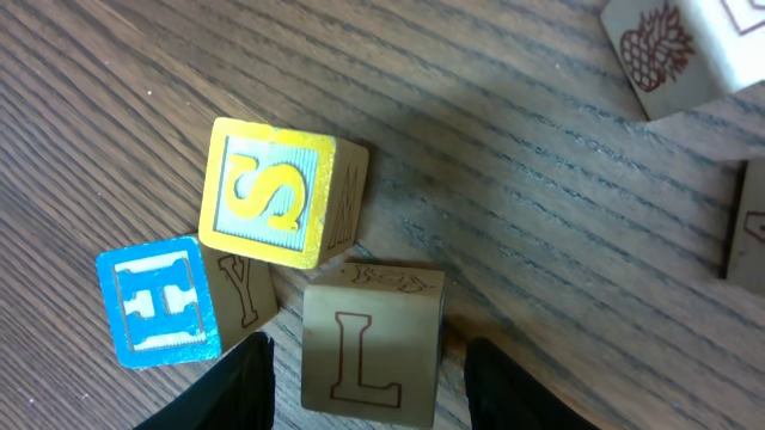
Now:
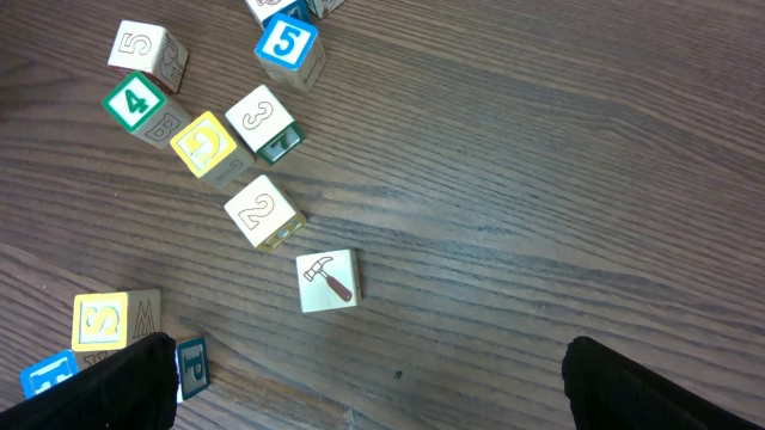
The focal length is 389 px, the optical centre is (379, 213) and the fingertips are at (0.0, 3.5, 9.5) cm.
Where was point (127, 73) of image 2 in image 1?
out of view
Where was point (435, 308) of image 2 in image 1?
out of view
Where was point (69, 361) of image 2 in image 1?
[191, 261]
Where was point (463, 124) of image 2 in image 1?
out of view
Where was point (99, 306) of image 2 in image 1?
[267, 156]
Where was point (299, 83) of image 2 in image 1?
out of view
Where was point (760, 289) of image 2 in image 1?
out of view
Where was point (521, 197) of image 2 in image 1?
out of view
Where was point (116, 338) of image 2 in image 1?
[297, 242]
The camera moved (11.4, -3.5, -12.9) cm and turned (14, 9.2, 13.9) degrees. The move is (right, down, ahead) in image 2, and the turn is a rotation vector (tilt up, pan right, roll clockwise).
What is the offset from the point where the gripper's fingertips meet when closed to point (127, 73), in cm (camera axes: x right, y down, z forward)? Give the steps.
Match in image 1: out of view, so can't triangulate
Estimated depth: about 24.2 cm
Right of the camera: about -15.9 cm
Down from the camera: about -8.8 cm
Offset = (right, down, depth) - fingertips = (-15.9, -8.8, 24.2) - (0.0, 3.5, 9.5) = (-15.9, -12.3, 14.7) cm
Would closing now pinch that exact spot? no
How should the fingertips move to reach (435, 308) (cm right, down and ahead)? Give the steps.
Match in image 1: out of view, so can't triangulate
Estimated depth: about 23.2 cm
Right of the camera = (x - centre x) * depth / focal length = (435 - 379) * 23.2 / 389 = 3.3 cm
Down from the camera = (y - centre y) * depth / focal length = (308 - 213) * 23.2 / 389 = 5.7 cm
Offset = (right, down, depth) - fingertips = (3.3, 5.7, 23.2) - (0.0, 3.5, 9.5) = (3.3, 2.2, 13.7) cm
Would closing now pinch that exact spot? no
